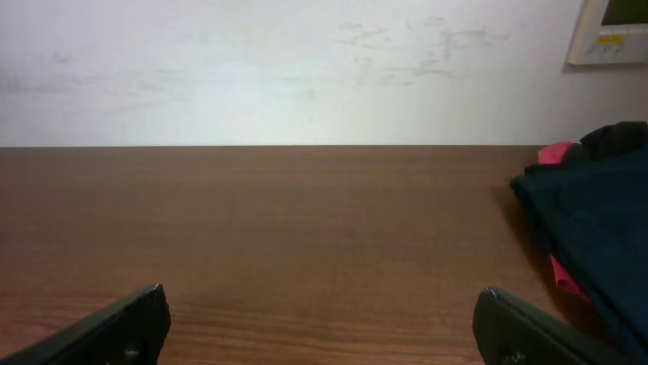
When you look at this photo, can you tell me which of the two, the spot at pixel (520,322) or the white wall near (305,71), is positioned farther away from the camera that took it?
white wall near (305,71)
